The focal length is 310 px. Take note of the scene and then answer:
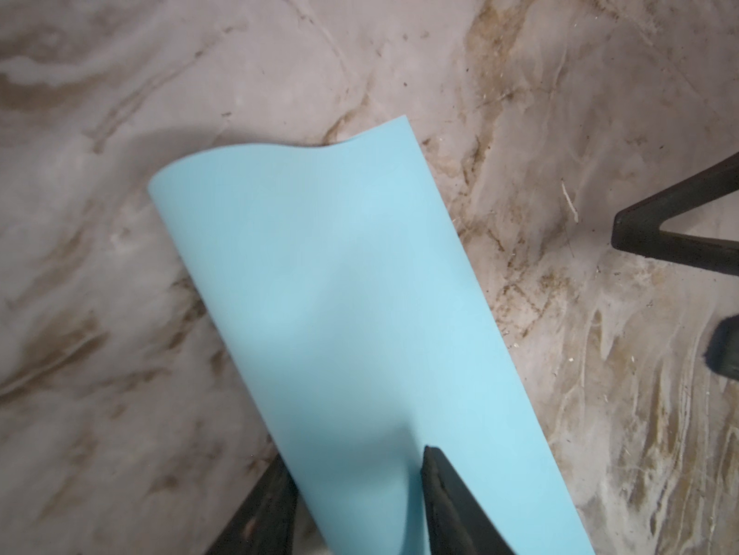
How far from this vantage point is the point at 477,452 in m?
0.117

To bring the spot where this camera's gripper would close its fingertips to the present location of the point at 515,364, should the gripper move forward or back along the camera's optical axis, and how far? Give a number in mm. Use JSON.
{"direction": "forward", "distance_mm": 36}

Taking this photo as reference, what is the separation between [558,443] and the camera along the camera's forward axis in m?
0.133

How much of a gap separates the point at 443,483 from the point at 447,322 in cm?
5.2

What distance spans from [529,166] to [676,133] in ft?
0.348

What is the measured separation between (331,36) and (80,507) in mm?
150

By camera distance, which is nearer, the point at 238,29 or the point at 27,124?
the point at 27,124

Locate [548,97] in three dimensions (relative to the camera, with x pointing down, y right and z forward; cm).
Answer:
(-7.4, 7.9, 14.5)

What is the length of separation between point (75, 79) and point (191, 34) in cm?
3.3

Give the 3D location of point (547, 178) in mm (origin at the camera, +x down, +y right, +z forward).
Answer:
(-40, 77, 141)

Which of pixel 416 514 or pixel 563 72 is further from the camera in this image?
pixel 563 72

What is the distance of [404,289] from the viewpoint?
0.361 ft

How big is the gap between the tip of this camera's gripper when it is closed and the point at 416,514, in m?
0.022

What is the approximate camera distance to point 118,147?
0.085m

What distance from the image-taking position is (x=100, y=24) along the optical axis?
8.6 centimetres

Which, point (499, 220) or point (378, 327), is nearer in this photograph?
point (378, 327)

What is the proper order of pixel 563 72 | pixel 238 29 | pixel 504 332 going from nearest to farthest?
1. pixel 238 29
2. pixel 504 332
3. pixel 563 72

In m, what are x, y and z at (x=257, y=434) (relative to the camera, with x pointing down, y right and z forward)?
(0.045, -0.034, 0.091)

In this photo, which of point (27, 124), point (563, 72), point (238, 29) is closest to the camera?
point (27, 124)

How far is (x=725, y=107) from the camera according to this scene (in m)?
0.195

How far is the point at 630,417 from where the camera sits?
0.491 feet

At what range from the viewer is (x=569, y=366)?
0.138 m

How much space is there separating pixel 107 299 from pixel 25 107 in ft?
0.163

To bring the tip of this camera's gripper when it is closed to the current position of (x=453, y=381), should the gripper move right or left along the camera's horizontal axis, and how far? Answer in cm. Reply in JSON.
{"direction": "right", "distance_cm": 3.5}

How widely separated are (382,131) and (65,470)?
0.132 meters

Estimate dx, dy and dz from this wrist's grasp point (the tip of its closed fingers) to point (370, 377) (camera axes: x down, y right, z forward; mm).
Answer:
(-25, 5, 7)

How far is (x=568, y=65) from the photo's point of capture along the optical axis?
15.1 centimetres
